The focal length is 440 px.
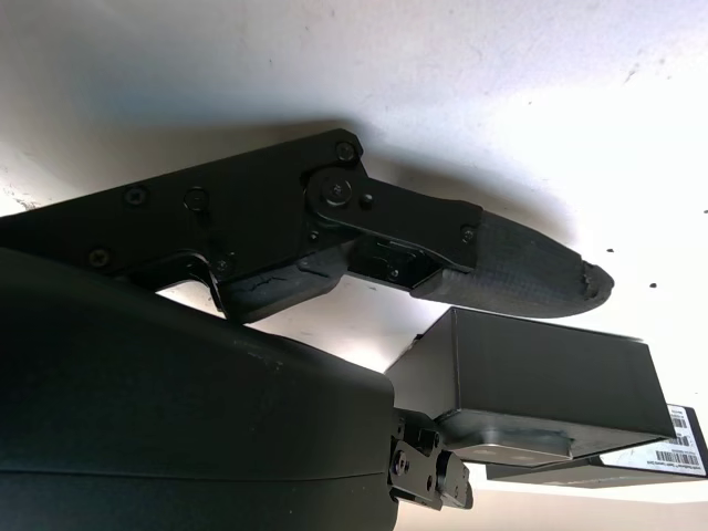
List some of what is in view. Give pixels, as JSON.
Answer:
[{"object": "box", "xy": [531, 370]}]

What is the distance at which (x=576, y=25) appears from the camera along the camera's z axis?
0.068 meters

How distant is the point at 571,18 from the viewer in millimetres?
67

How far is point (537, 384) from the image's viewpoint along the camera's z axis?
5.77 inches

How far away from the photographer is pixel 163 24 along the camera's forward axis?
77 mm

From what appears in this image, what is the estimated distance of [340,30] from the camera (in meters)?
0.073

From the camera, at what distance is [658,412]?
154mm

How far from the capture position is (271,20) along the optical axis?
73mm

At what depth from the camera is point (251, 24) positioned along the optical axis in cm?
7.4
